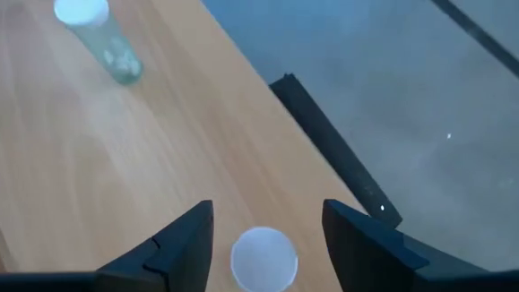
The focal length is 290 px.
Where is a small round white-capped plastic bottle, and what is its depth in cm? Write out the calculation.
Pixel: (263, 260)
Edge pixels: (230, 261), (298, 261)
Apparent span = 298 - 230 = 68 px
True span ≈ 2.6 cm
Distance = focal length · true span / apparent span = 290 · 2.6 / 68 = 11.1 cm
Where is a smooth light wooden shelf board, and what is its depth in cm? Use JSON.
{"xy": [60, 170], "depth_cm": 19.1}
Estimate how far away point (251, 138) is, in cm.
19.5
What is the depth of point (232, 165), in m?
0.190
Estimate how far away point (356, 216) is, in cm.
8.9
